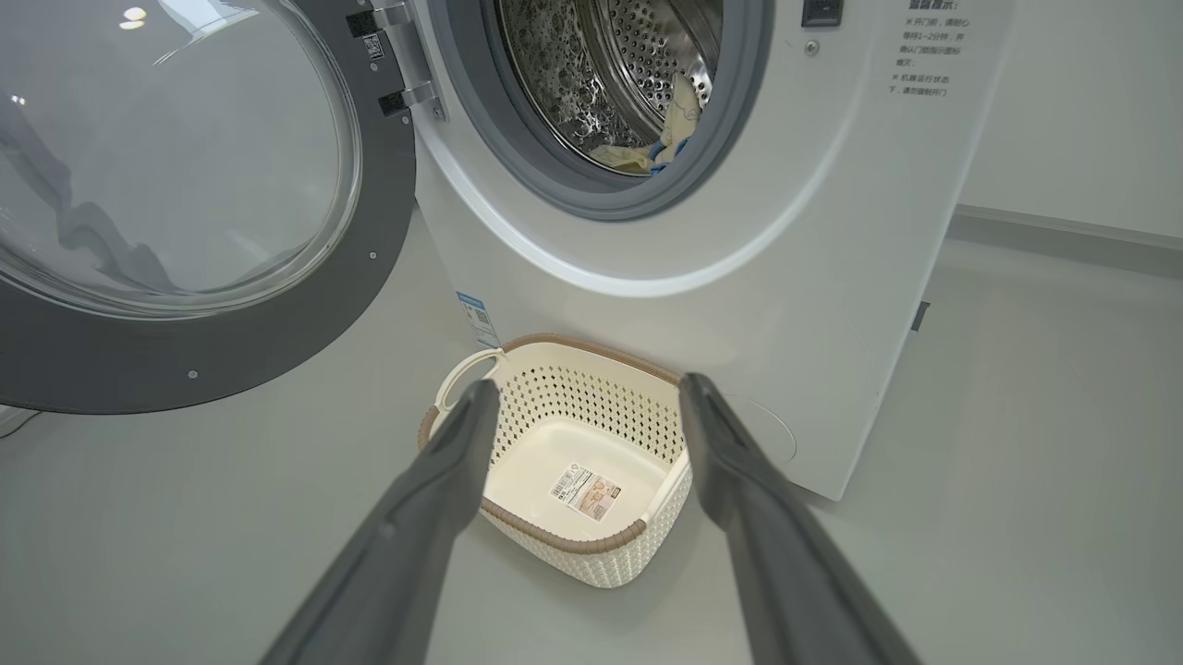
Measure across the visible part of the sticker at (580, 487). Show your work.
Physical size ≈ 7.2 cm
Opposite edges: (562, 475), (610, 507)
Apparent size = √((610 - 562)² + (507 - 475)²) = 58 px
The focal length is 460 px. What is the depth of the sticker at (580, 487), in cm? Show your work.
Depth = focal length × physical size / apparent size = 460 × 7.2 / 58 = 57.1 cm
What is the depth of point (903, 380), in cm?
60.6
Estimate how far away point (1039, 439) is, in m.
0.516
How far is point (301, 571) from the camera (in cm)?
53.6
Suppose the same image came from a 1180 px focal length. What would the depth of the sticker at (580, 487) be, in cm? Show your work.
Depth = focal length × physical size / apparent size = 1180 × 7.2 / 58 = 146.5 cm
